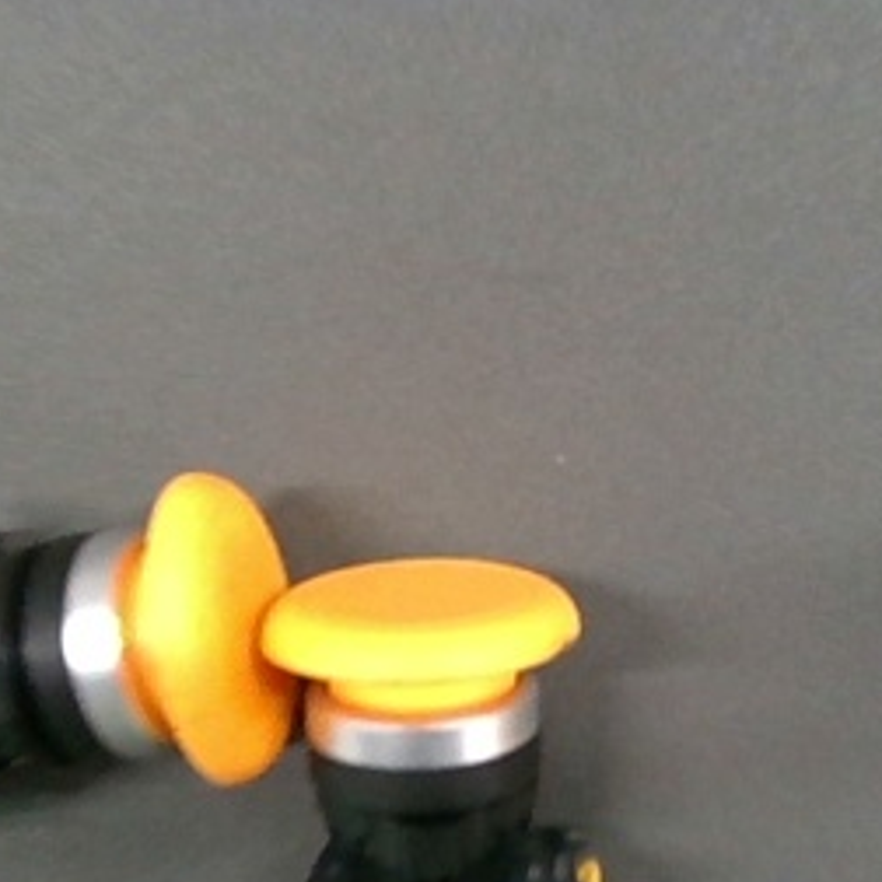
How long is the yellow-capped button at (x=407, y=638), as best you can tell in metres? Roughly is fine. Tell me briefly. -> About 0.04m, I think.
